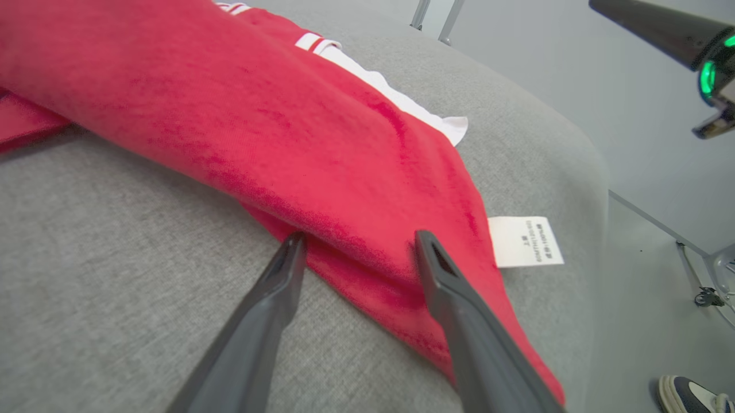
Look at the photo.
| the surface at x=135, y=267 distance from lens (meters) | 0.089 |
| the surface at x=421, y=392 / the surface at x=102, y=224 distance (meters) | 0.128 |
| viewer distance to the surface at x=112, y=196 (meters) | 0.101 |
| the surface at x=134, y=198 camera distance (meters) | 0.103 |
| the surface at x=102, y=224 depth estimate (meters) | 0.093 |
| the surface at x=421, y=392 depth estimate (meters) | 0.104 |
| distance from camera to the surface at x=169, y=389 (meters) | 0.075 |
